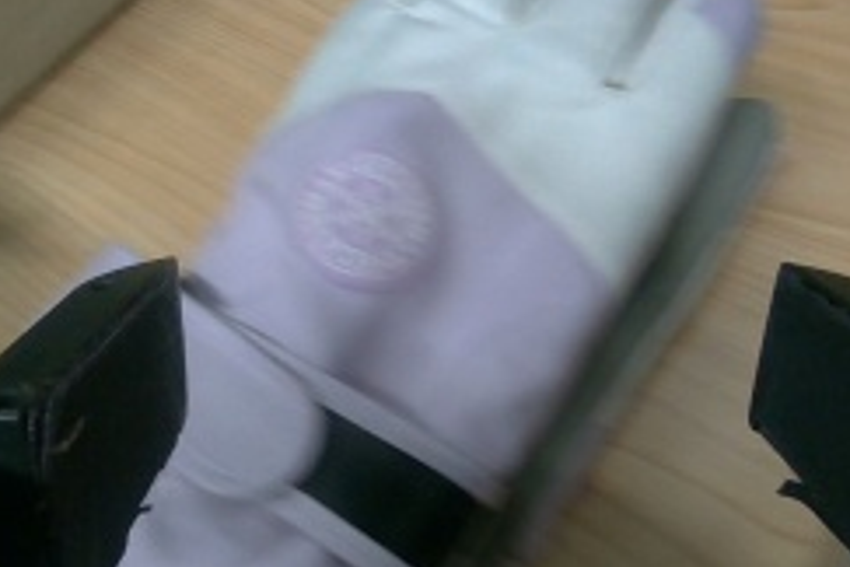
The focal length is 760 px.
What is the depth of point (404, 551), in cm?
14.1
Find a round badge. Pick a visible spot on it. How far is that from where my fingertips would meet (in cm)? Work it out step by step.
Where the fingertips would meet: at (453, 330), depth ≈ 11.2 cm
Round badge: at (365, 218), depth ≈ 16.2 cm
Ahead = object depth − fingertip depth = 16.2 − 11.2 = 5.0 cm
Right of the fingertips ≈ -1.5 cm
Down from the fingertips ≈ -2.0 cm
Straight-line distance = √(ahead² + right² + down²) = √(5.0² + (-1.5)² + (-2.0)²) = 5.6 cm
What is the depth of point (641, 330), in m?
0.198
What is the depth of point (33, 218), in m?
0.281
